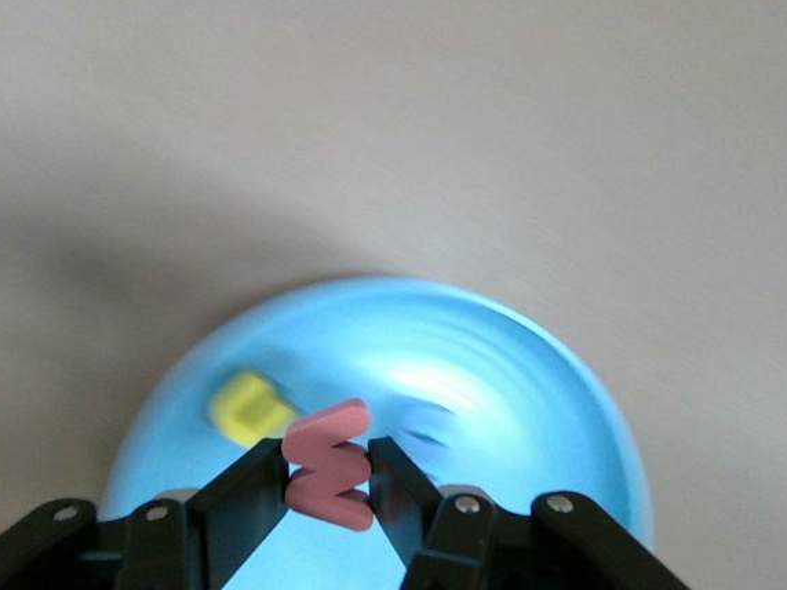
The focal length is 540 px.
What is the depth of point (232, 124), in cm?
20.5
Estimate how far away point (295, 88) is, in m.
0.208
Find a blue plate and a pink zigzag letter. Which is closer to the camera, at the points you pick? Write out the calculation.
Blue plate: pixel (488, 403), depth ≈ 21.4 cm
Pink zigzag letter: pixel (323, 492), depth ≈ 14.4 cm
Compare the depths: 14.4 < 21.4
Answer: pink zigzag letter
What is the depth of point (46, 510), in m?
0.101
